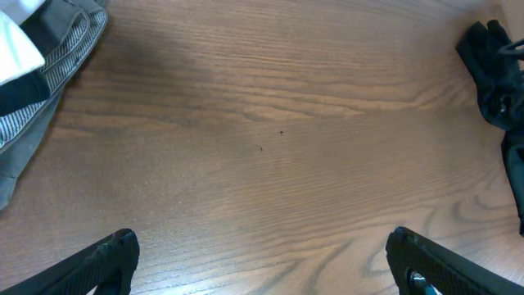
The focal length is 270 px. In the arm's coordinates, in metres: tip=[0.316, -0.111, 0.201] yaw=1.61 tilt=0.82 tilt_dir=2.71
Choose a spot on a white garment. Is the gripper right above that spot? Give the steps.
White garment: at (20, 56)
Going straight down, the gripper lands at: (175, 224)
Gap right in the image ≈ -0.115 m
Gap up in the image ≈ 0.101 m
Image right, in the arm's axes = (cos(yaw), sin(yaw)) = (cos(1.61), sin(1.61)) = (-0.039, 0.999)
Image up, in the arm's axes = (-sin(yaw), cos(yaw)) = (-0.999, -0.039)
Move = gap right · image right + gap up · image up = -0.115 · (-0.039, 0.999) + 0.101 · (-0.999, -0.039) = (-0.096, -0.119) m
Target = tip + move = (0.316, -0.111) + (-0.096, -0.119) = (0.220, -0.230) m
Length of the move = √((-0.096)² + (-0.119)²) = 0.153 m
Lined up (within 0.02 m)? 0.153 ≥ 0.02, so no
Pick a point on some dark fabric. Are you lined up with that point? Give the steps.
Dark fabric: at (24, 91)
Going straight down, the gripper lands at: (175, 224)
Gap right in the image ≈ -0.119 m
Gap up in the image ≈ 0.090 m
Image right, in the arm's axes = (cos(yaw), sin(yaw)) = (cos(1.61), sin(1.61)) = (-0.039, 0.999)
Image up, in the arm's axes = (-sin(yaw), cos(yaw)) = (-0.999, -0.039)
Move = gap right · image right + gap up · image up = -0.119 · (-0.039, 0.999) + 0.090 · (-0.999, -0.039) = (-0.085, -0.122) m
Target = tip + move = (0.316, -0.111) + (-0.085, -0.122) = (0.231, -0.233) m
Length of the move = √((-0.085)² + (-0.122)²) = 0.149 m
Lined up (within 0.02 m)? 0.149 ≥ 0.02, so no
